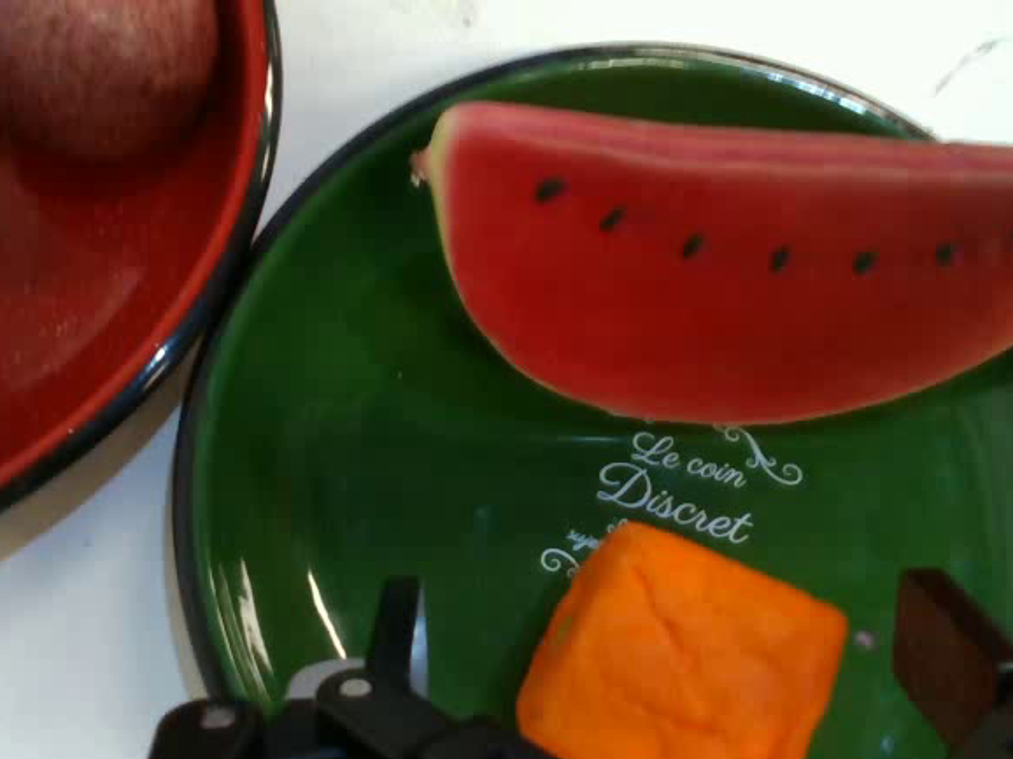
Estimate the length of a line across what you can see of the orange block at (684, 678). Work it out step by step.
True span ≈ 5.6 cm
Edges: (551, 621), (813, 734)
Span in the image = sqrt((813 - 551)^2 + (734 - 621)^2) = 285 px
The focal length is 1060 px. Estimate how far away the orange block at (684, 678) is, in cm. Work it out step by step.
Distance from the camera = focal length * true span / span in the image = 1060 * 5.6 / 285 = 20.8 cm
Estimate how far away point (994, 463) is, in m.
0.27
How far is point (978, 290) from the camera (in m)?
0.21
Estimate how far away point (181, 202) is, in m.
0.27
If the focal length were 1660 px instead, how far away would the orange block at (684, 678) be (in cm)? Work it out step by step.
Distance from the camera = focal length * true span / span in the image = 1660 * 5.6 / 285 = 32.6 cm
